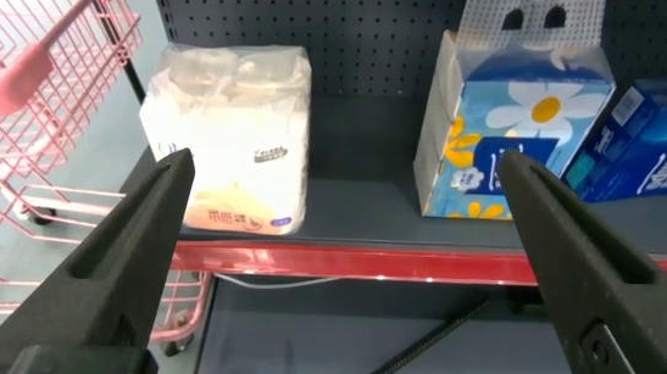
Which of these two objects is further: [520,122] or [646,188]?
[646,188]

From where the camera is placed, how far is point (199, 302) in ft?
2.83

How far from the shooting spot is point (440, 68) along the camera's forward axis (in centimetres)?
43.4

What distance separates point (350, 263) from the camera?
1.594ft

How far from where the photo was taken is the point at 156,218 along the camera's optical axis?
97 mm

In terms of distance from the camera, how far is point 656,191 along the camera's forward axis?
545 millimetres

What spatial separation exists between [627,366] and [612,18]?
65.5 cm

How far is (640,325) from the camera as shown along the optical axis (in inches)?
2.84

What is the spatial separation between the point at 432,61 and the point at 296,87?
300 mm

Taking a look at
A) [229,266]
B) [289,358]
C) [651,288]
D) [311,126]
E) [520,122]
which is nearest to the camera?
[651,288]

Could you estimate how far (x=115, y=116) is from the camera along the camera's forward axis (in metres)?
1.40

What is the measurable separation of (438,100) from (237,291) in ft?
2.12

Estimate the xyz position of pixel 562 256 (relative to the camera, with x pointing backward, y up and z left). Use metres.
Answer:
(-0.097, -0.016, -0.054)

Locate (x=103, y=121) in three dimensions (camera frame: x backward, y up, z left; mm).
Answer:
(-1380, 234, 821)

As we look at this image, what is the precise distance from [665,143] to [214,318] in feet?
2.65

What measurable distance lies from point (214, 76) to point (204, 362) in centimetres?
61.1

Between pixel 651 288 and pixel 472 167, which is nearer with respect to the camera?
pixel 651 288

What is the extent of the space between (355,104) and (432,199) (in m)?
0.24

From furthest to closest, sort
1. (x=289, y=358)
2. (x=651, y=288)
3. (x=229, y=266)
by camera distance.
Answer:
(x=289, y=358), (x=229, y=266), (x=651, y=288)

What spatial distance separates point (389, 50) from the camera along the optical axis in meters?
0.61

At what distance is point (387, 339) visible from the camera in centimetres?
84.4

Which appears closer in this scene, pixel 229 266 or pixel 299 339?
pixel 229 266

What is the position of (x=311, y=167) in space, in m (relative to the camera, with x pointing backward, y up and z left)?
(-0.561, 0.027, 0.031)
